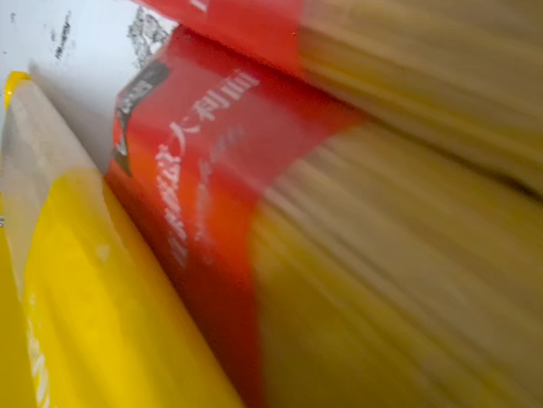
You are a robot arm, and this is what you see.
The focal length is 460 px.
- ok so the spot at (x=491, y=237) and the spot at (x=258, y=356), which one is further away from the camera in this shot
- The spot at (x=258, y=356)
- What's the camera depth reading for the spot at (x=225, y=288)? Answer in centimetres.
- Approximately 11.0 cm
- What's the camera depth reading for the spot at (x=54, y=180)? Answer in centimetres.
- Approximately 16.1 cm
